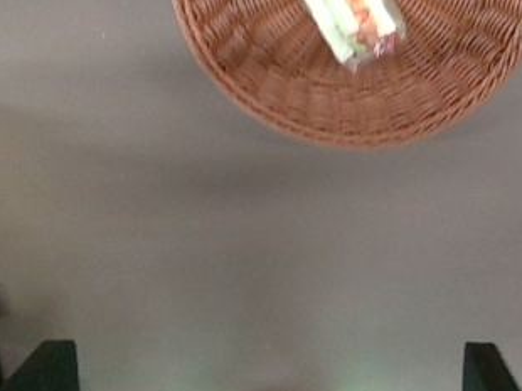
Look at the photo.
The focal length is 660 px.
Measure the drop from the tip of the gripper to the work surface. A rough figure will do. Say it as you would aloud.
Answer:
forty-three centimetres
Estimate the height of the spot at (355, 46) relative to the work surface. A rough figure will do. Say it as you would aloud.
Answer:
thirteen centimetres
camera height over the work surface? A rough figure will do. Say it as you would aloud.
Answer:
fifty-six centimetres
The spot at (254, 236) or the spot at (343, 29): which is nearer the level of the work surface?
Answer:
the spot at (254, 236)
